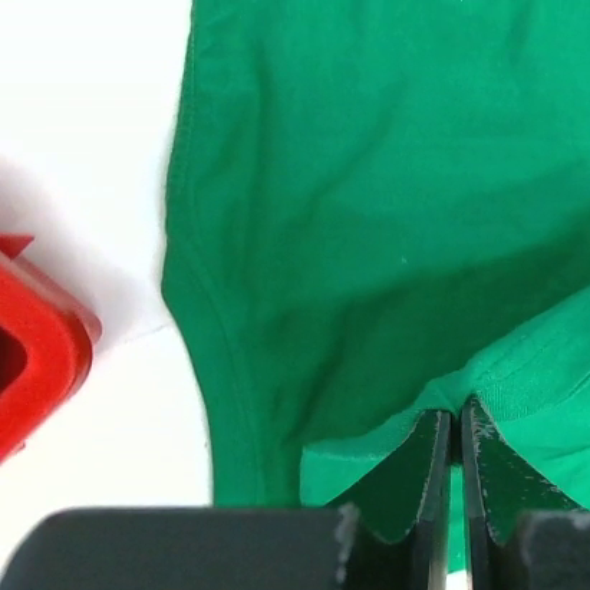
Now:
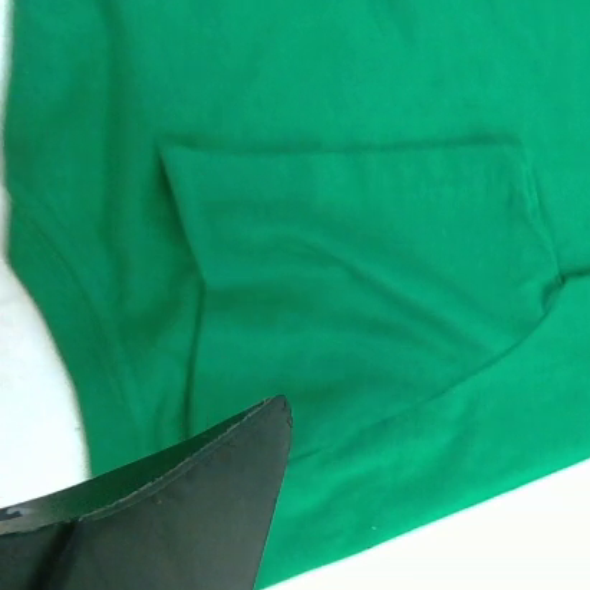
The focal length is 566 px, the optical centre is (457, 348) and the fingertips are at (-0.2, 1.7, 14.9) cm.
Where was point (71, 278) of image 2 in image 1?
[211, 312]
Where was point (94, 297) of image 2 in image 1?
[228, 331]
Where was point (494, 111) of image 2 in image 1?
out of view
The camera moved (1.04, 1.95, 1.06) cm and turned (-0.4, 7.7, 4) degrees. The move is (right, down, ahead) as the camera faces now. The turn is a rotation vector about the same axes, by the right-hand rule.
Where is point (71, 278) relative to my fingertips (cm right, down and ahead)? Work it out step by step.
In image 1: (211, 312)
Lens distortion: small
Corrected for the turn = (211, 312) rotated by (0.4, -7.7, -4) degrees = (112, 327)
Disparity in y = 327 - 278 = 49 px
Pixels from centre = 327 - 348 = -21 px
Depth = (focal length * move down - pixels from centre * move ahead) / disparity = (566 * 1.95 - (-21) * 1.06) / 49 = (1103.7 - (-22.26)) / 49 = 1125.96 / 49 = 23.0 cm
Right of the camera: about -15.9 cm
Down from the camera: about -2.9 cm
Offset = (right, down, depth) - fingertips = (-15.9, -2.9, 23.0) - (-0.2, 1.7, 14.9) = (-15.7, -4.6, 8.1) cm
Between the fingers? no
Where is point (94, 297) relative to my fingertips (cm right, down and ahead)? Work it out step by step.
In image 1: (228, 331)
Lens distortion: small
Corrected for the turn = (228, 331) rotated by (0.4, -7.7, -4) degrees = (133, 346)
Disparity in y = 346 - 297 = 49 px
Pixels from centre = 346 - 348 = -2 px
Depth = (focal length * move down - pixels from centre * move ahead) / disparity = (566 * 1.95 - (-2) * 1.06) / 49 = (1103.7 - (-2.12)) / 49 = 1105.82 / 49 = 22.6 cm
Right of the camera: about -14.6 cm
Down from the camera: about -2.1 cm
Offset = (right, down, depth) - fingertips = (-14.6, -2.1, 22.6) - (-0.2, 1.7, 14.9) = (-14.4, -3.8, 7.7) cm
Between the fingers? no
